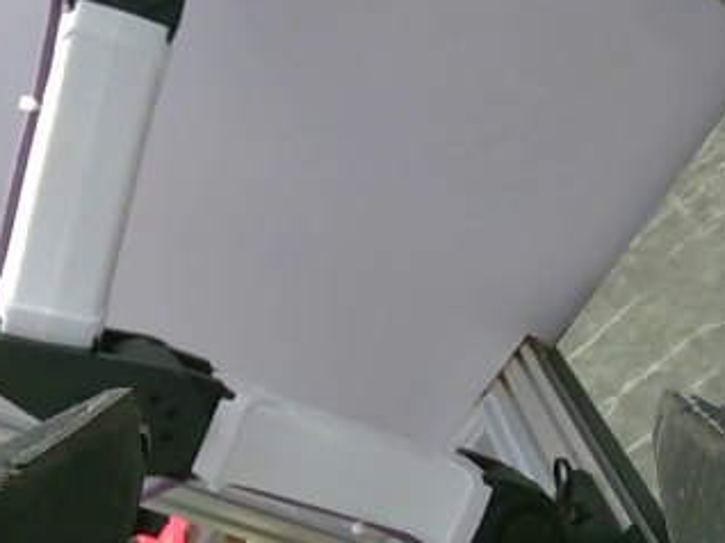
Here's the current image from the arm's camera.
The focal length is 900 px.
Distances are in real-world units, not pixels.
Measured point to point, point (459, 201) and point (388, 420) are 25cm apart.
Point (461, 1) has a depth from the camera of 75cm.
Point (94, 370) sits 49cm from the camera.
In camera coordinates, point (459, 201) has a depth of 83cm.
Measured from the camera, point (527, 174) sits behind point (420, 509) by 25cm.
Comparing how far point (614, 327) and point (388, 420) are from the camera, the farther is point (388, 420).
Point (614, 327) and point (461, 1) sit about 32cm from each other.
